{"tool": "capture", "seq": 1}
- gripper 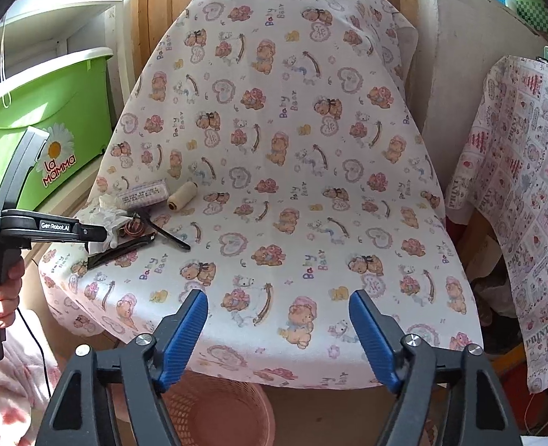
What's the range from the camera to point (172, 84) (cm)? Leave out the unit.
28.4
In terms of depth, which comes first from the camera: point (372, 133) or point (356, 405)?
point (372, 133)
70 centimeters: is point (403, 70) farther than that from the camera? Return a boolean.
false
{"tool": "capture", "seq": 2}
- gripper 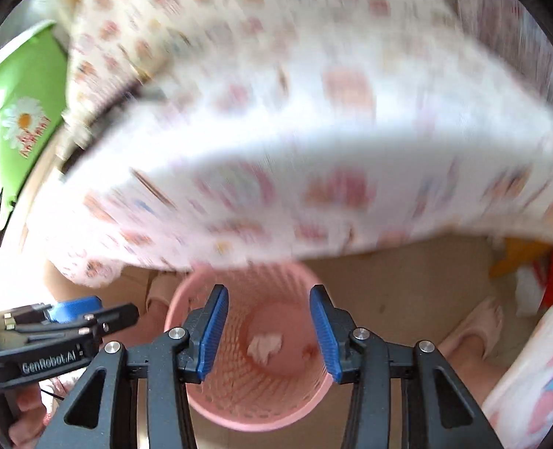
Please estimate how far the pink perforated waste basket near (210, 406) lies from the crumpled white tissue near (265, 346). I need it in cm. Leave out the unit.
21.1
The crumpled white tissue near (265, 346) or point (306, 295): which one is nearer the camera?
point (306, 295)
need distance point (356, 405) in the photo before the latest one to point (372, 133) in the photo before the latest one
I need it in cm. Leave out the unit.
57.5
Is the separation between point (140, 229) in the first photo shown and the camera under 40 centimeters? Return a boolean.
true
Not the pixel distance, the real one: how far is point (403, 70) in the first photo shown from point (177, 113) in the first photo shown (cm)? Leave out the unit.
44.6
